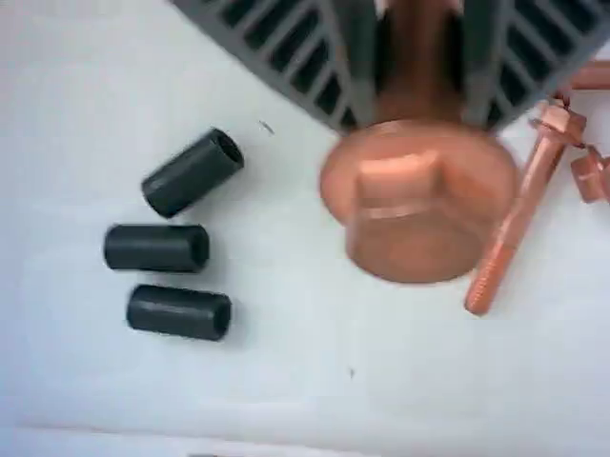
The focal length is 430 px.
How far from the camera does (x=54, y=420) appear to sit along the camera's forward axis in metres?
0.275

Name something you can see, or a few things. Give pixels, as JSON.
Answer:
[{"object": "copper bolt", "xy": [418, 204]}]

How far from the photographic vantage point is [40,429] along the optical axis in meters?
0.272

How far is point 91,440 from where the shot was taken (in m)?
0.279
